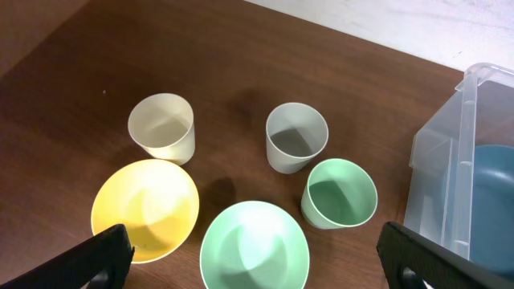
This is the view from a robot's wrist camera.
Would lining up on the container near 471,123 mean heading right? Return JSON. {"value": true}
Tell me how far the end effector's fingertips are from the yellow bowl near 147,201. Answer in cm. Return JSON. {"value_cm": 29.5}
Robot, how far forward along the approach axis is the container near 471,123 from your fingertips? Answer in cm. Return JSON. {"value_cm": 17.1}
